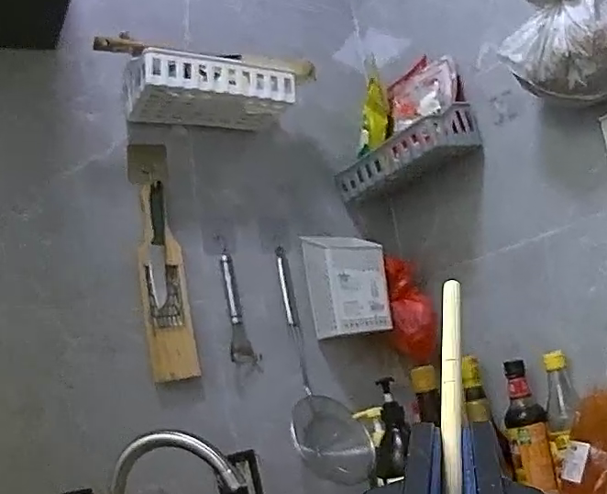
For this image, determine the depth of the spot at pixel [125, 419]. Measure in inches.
about 27.9 in
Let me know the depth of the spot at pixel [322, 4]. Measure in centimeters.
about 113.6 cm
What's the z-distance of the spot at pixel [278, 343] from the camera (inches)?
about 33.8 in
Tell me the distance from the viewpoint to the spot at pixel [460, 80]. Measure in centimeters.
about 91.2 cm
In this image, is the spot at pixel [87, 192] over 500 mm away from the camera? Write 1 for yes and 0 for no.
1
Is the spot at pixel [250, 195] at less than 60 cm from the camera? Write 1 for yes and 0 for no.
0
